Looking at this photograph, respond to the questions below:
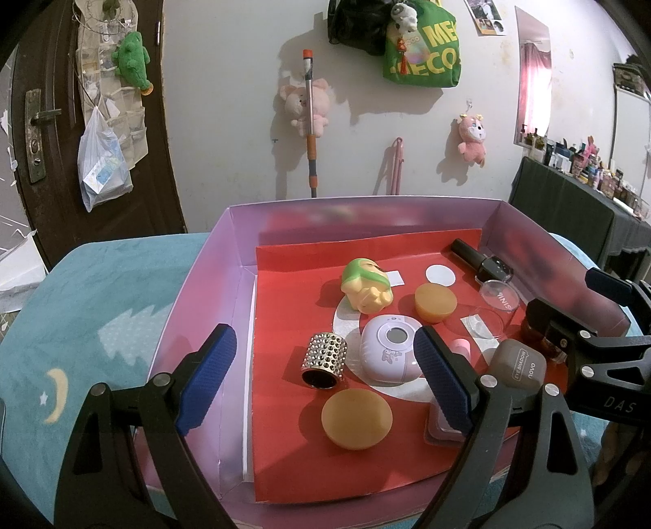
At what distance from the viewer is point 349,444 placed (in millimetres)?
98

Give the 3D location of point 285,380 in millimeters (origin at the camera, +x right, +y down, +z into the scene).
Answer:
(-25, 79, 150)

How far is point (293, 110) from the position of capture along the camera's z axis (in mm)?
838

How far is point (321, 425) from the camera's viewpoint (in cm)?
12.3

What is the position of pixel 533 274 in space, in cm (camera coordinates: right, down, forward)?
(22.8, 1.6, 20.1)

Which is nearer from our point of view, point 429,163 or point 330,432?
point 330,432

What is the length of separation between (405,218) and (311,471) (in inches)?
9.01

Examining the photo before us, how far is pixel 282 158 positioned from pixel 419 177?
63.8 cm

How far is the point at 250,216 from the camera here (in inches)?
8.73

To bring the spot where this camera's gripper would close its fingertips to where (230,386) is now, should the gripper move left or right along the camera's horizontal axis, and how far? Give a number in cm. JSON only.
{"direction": "left", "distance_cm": 6.0}

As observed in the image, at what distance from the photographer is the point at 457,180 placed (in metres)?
1.086

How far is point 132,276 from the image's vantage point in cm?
23.8

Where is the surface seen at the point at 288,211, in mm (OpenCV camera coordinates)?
(-32, -44, 225)

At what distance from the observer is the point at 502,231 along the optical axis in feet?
0.809

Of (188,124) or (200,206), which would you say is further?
(200,206)

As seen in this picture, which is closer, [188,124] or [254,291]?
[254,291]

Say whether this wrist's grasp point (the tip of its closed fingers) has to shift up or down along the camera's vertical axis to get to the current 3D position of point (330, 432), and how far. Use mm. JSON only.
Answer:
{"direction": "down", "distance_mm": 52}

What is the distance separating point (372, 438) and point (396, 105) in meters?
1.125

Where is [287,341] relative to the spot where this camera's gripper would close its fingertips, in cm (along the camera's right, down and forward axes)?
(-2.6, 2.5, 4.6)

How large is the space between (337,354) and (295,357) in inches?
1.44

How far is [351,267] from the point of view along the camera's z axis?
0.634 ft

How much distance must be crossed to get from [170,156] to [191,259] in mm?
1039

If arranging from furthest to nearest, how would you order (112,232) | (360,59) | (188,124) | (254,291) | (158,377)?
1. (188,124)
2. (360,59)
3. (112,232)
4. (254,291)
5. (158,377)

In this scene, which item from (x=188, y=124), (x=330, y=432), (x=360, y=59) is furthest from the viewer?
(x=188, y=124)

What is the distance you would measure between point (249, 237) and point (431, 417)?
21.0 centimetres

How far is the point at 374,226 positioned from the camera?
24.2 centimetres

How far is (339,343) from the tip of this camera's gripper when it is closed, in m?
0.028
